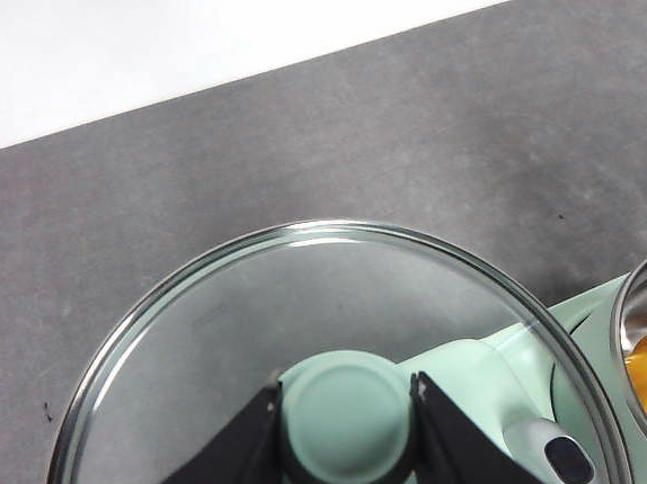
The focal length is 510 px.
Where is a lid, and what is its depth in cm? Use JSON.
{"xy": [375, 293], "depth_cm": 41.7}
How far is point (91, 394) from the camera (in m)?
0.144
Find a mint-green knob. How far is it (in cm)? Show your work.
Position in the image: (345, 404)
Endpoints: (282, 428), (411, 428)
Apparent size = 411 - 282 = 129 px
True size ~ 2.6 cm
Distance from the camera = focal length * true size / apparent size = 510 * 2.6 / 129 = 10.3 cm
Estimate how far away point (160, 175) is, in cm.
48.9
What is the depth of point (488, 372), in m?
0.330
